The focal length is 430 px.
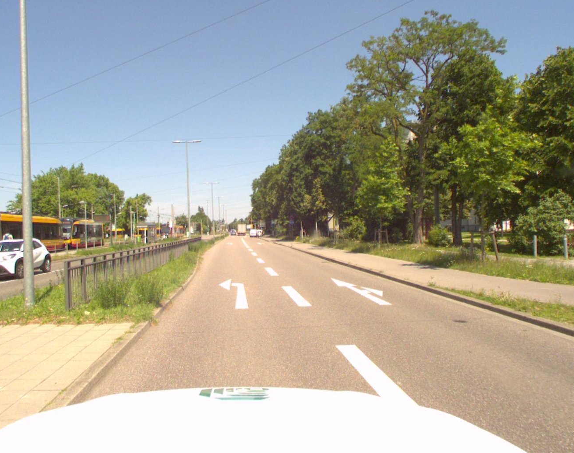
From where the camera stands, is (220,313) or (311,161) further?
(311,161)

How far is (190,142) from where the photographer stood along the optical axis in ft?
110

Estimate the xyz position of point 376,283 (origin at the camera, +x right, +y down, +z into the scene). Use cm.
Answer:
(237, 157, 1238)

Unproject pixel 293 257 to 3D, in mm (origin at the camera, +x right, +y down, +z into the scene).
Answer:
(197, 1720, 24125)

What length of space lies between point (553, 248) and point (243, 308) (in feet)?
55.3

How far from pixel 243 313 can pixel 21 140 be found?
512cm

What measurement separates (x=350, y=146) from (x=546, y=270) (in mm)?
39230

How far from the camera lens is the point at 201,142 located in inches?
1331

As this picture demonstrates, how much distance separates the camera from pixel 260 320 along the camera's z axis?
23.8 feet

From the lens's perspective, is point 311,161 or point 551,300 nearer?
point 551,300

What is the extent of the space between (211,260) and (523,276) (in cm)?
1417

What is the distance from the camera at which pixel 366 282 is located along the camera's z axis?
12651 mm

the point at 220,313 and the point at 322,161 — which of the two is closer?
the point at 220,313

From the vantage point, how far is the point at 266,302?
9062mm

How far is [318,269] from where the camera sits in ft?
55.3

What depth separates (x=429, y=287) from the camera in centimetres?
1093

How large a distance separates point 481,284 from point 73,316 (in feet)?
30.3

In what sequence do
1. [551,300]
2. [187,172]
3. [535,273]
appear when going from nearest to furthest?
[551,300] < [535,273] < [187,172]

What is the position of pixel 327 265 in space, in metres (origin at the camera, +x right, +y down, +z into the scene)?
(1.58, 1.68, 18.84)

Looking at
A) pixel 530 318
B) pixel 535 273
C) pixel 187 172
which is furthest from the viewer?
pixel 187 172

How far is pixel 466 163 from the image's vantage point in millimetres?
13903

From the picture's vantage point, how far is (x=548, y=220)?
20.2 m

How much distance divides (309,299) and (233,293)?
199 cm
